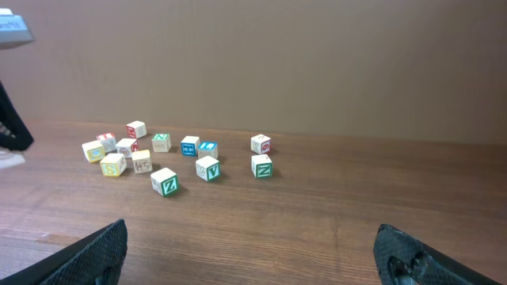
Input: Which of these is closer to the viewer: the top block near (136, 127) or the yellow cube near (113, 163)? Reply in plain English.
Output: Comparing how far the top block near (136, 127) and the yellow cube near (113, 163) are from the camera, the nearer is the yellow cube.
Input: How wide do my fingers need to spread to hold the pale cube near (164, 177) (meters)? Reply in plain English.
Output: The pale cube near (164, 177) is roughly 0.042 m across.
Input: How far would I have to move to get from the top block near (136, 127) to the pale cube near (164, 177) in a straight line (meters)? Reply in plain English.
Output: A straight line from the top block near (136, 127) to the pale cube near (164, 177) would be 0.244 m long.
